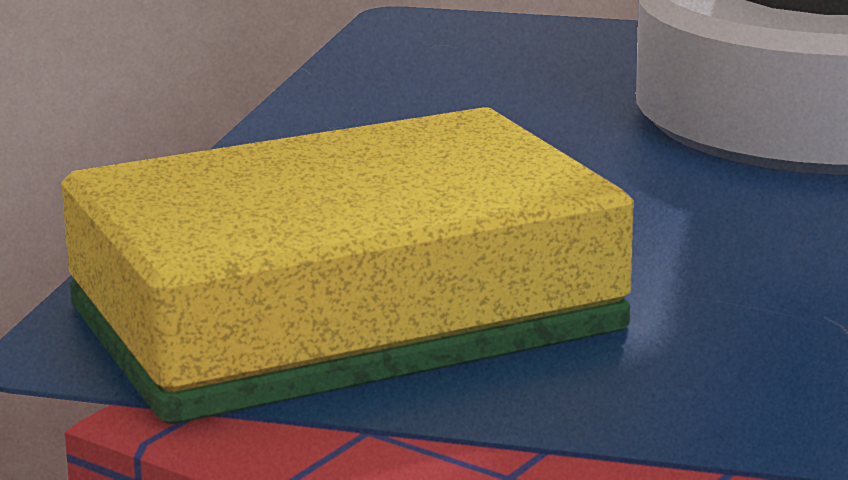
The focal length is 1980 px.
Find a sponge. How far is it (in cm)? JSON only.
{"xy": [342, 259], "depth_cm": 36.2}
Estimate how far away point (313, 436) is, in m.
0.357
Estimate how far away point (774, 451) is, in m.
0.348
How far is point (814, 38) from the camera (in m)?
0.467
